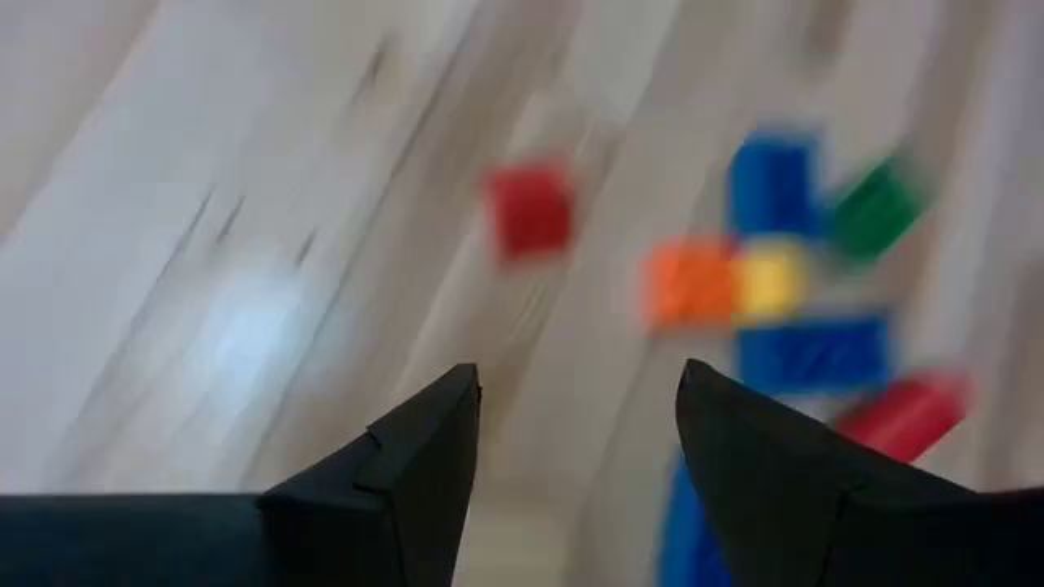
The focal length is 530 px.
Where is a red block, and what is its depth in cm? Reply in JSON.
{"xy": [530, 189], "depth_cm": 21.4}
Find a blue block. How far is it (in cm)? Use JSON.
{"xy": [824, 353], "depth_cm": 21.7}
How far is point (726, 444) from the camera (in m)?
0.084
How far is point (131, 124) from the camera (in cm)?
17.8
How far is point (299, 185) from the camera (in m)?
0.191
